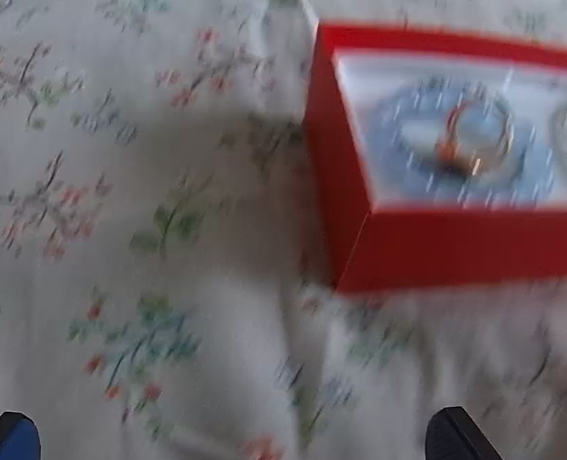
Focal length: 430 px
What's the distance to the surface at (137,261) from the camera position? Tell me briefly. Looking through the camera, the surface at (137,261) is about 18.3 centimeters away.
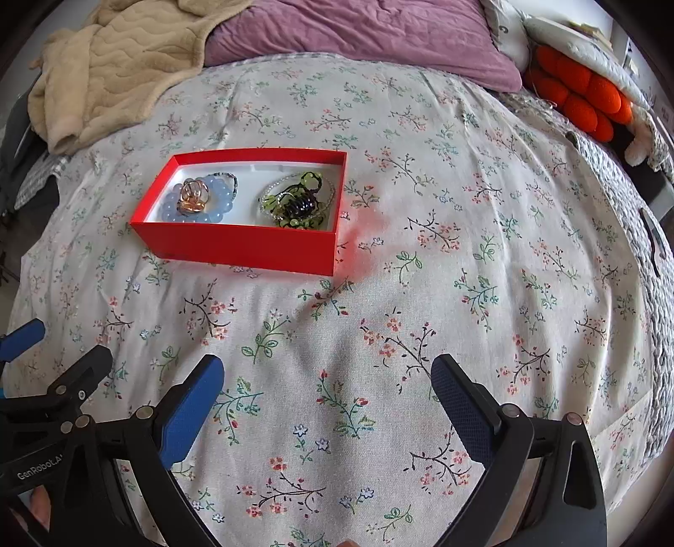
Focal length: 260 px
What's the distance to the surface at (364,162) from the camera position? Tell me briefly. Looking through the camera, the surface at (364,162) is about 26.5 centimeters away.
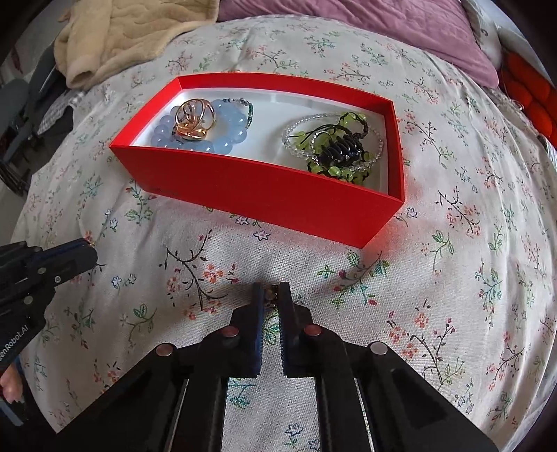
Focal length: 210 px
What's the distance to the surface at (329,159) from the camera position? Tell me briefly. Looking through the camera, the surface at (329,159) is about 10.0 centimeters away.
